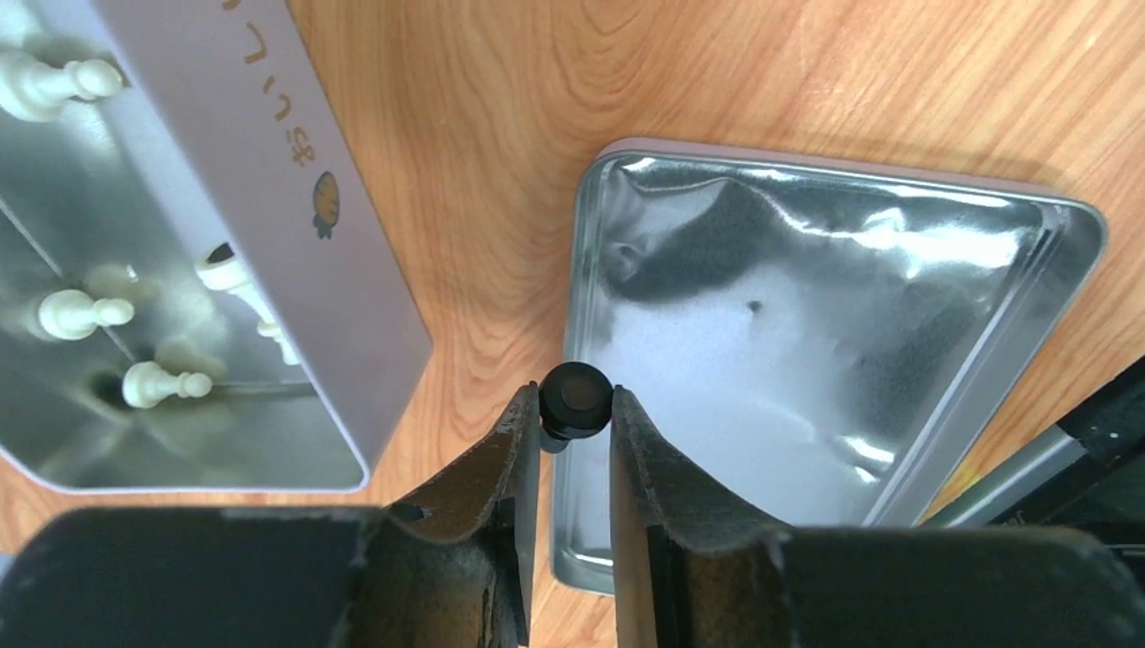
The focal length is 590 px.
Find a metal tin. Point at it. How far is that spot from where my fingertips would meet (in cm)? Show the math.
Where the fingertips would meet: at (577, 398), depth ≈ 14.9 cm
Metal tin: at (821, 300), depth ≈ 15.7 cm
Ahead = object depth - fingertip depth = 15.7 - 14.9 = 0.8 cm
Right of the fingertips ≈ 6.6 cm
Down from the fingertips ≈ -2.5 cm
Total distance = √(ahead² + right² + down²) = √(0.8² + 6.6² + (-2.5)²) = 7.1 cm
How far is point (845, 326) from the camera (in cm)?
16.1
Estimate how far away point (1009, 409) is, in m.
0.174
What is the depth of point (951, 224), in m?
0.139
